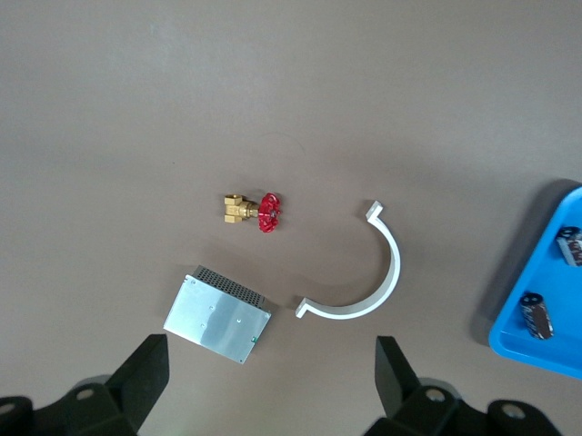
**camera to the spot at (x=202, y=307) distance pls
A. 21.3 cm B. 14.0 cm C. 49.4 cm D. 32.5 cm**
C

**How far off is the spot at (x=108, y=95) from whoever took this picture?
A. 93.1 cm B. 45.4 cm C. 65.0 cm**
B

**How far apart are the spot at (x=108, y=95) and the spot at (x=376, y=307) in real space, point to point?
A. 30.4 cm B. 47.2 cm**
B

